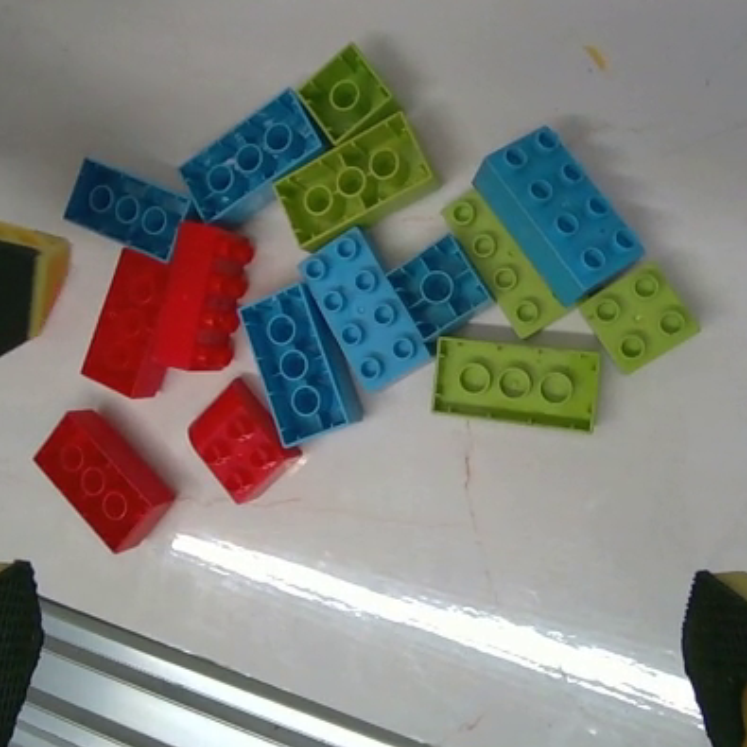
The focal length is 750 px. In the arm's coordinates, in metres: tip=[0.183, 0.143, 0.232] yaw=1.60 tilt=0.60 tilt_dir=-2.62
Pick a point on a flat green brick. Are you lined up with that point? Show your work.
Flat green brick: pixel (517, 384)
Spot straight below the gripper: (526, 449)
Offset right in the image ≈ -0.002 m
Offset up in the image ≈ 0.026 m
Image right, in the arm's axes = (cos(yaw), sin(yaw)) = (cos(1.60), sin(1.60)) = (-0.029, 1.000)
Image up, in the arm's axes = (-sin(yaw), cos(yaw)) = (-1.000, -0.029)
Move = offset right × image right + offset up × image up = -0.002 × (-0.029, 1.000) + 0.026 × (-1.000, -0.029) = (-0.026, -0.003) m
New position = tip + move = (0.183, 0.143) + (-0.026, -0.003) = (0.157, 0.140) m
Length of the move = √((-0.026)² + (-0.003)²) = 0.026 m
Lined up (within 0.02 m)? 0.026 ≥ 0.02, so no
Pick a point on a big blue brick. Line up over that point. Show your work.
Big blue brick: pixel (558, 214)
Spot straight below the gripper: (526, 449)
Offset right in the image ≈ 0.016 m
Offset up in the image ≈ 0.089 m
Image right, in the arm's axes = (cos(yaw), sin(yaw)) = (cos(1.60), sin(1.60)) = (-0.029, 1.000)
Image up, in the arm's axes = (-sin(yaw), cos(yaw)) = (-1.000, -0.029)
Move = offset right × image right + offset up × image up = 0.016 × (-0.029, 1.000) + 0.089 × (-1.000, -0.029) = (-0.089, 0.013) m
New position = tip + move = (0.183, 0.143) + (-0.089, 0.013) = (0.094, 0.156) m
Length of the move = √((-0.089)² + 0.013²) = 0.090 m
Lined up already (within 0.02 m)? 0.090 ≥ 0.02, so no
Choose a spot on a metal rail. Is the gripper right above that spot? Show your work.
Metal rail: pixel (186, 696)
Spot straight below the gripper: (526, 449)
Offset right in the image ≈ -0.158 m
Offset up in the image ≈ -0.123 m
Image right, in the arm's axes = (cos(yaw), sin(yaw)) = (cos(1.60), sin(1.60)) = (-0.029, 1.000)
Image up, in the arm's axes = (-sin(yaw), cos(yaw)) = (-1.000, -0.029)
Move = offset right × image right + offset up × image up = -0.158 × (-0.029, 1.000) + (-0.123) × (-1.000, -0.029) = (0.128, -0.154) m
New position = tip + move = (0.183, 0.143) + (0.128, -0.154) = (0.311, -0.011) m
Length of the move = √(0.128² + (-0.154)²) = 0.200 m
Lined up (within 0.02 m)? 0.200 ≥ 0.02, so no
